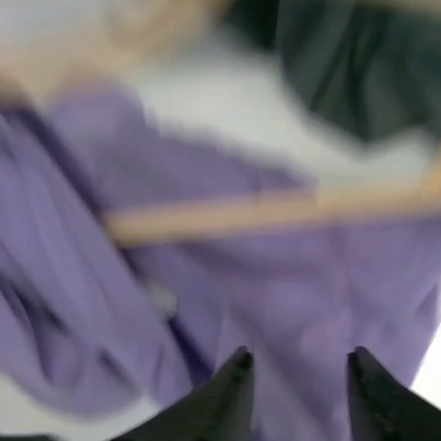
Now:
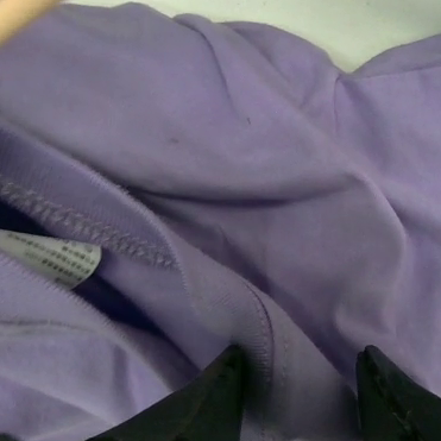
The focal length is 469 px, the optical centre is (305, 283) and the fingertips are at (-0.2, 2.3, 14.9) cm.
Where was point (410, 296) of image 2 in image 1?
[345, 339]
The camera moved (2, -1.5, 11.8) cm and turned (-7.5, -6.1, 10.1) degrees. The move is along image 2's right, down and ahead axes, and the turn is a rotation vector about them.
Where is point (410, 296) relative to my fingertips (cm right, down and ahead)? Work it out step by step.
Match in image 1: (345, 339)
Lens distortion: small
Corrected for the turn = (345, 339) rotated by (7.5, 6.1, -10.1) degrees = (399, 266)
Disparity in y = 266 - 296 = -30 px
Pixels from centre = 266 - 283 = -17 px
Depth = (focal length · move down - pixels from centre · move ahead) / disparity = (469 · (-1.5) - (-17) · 11.8) / (-30) = (-703.5 - (-200.6)) / (-30) = -502.9 / (-30) = 16.8 cm
Right of the camera = (x - centre x) · depth / focal length = (410 - 305) · 16.8 / 469 = 3.8 cm
Down from the camera = (y - centre y) · depth / focal length = (296 - 283) · 16.8 / 469 = 0.5 cm
Offset = (right, down, depth) - fingertips = (3.8, 0.5, 16.8) - (-0.2, 2.3, 14.9) = (4.0, -1.8, 1.9) cm
Between the fingers? no
